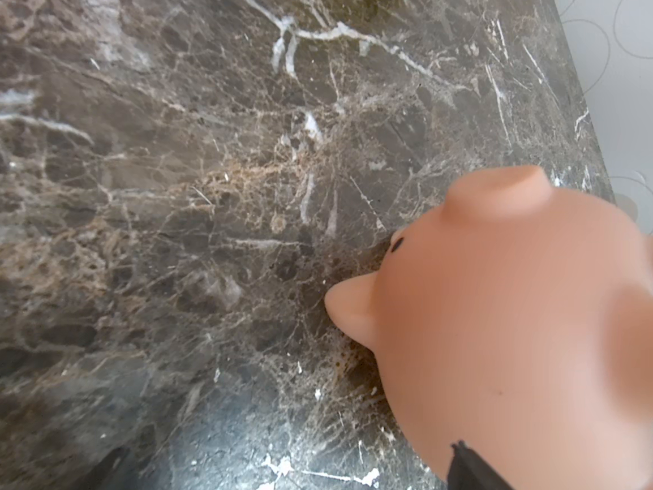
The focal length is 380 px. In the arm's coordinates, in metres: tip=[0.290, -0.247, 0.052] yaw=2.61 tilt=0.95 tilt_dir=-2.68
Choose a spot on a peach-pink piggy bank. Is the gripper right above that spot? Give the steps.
Peach-pink piggy bank: at (520, 319)
Spot straight below the gripper: (215, 444)
Gap right in the image ≈ 0.053 m
Gap up in the image ≈ 0.035 m
Image right, in the arm's axes = (cos(yaw), sin(yaw)) = (cos(2.61), sin(2.61)) = (-0.862, 0.507)
Image up, in the arm's axes = (-sin(yaw), cos(yaw)) = (-0.507, -0.862)
Move = gap right × image right + gap up × image up = 0.053 × (-0.862, 0.507) + 0.035 × (-0.507, -0.862) = (-0.063, -0.003) m
Target = tip + move = (0.290, -0.247) + (-0.063, -0.003) = (0.227, -0.250) m
Distance to move = √((-0.063)² + (-0.003)²) = 0.063 m
Lined up (within 0.02 m)? 0.063 ≥ 0.02, so no
